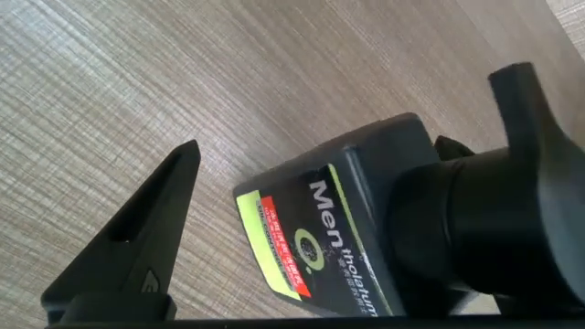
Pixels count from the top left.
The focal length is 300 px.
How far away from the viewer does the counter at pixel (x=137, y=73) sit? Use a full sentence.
From the lens, the counter at pixel (x=137, y=73) is about 145 mm away.
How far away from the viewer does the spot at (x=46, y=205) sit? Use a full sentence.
From the lens, the spot at (x=46, y=205) is about 127 mm away.
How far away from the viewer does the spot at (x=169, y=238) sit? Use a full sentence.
From the lens, the spot at (x=169, y=238) is about 89 mm away.
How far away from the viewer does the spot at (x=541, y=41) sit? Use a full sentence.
From the lens, the spot at (x=541, y=41) is about 297 mm away.
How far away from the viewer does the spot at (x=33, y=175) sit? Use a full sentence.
From the lens, the spot at (x=33, y=175) is about 126 mm away.
